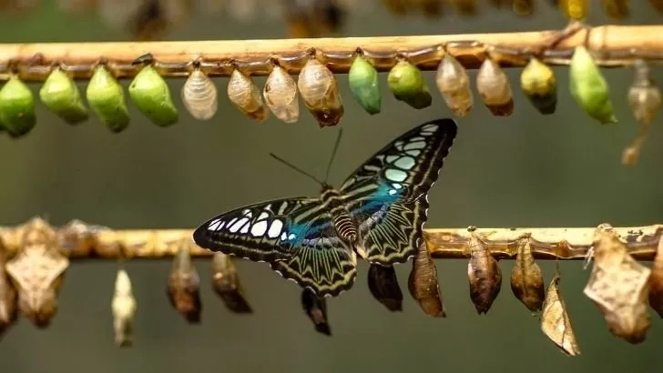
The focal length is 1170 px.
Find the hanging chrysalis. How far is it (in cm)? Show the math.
Position in the image: (619, 287)
Opposite edges: (601, 225), (636, 343)
Size in the image = √((636 − 601)² + (343 − 225)²) = 123 px
Physical size ≈ 4.0 cm
Distance = focal length × physical size / size in the image = 1170 × 4.0 / 123 = 38.0 cm
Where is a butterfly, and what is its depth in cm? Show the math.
Position in the image: (342, 216)
Opposite edges: (204, 247), (455, 135)
Size in the image = √((455 − 204)² + (247 − 135)²) = 275 px
Physical size ≈ 9.7 cm
Distance = focal length × physical size / size in the image = 1170 × 9.7 / 275 = 41.3 cm
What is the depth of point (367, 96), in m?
0.404
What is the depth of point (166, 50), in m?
0.417
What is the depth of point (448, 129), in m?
0.411
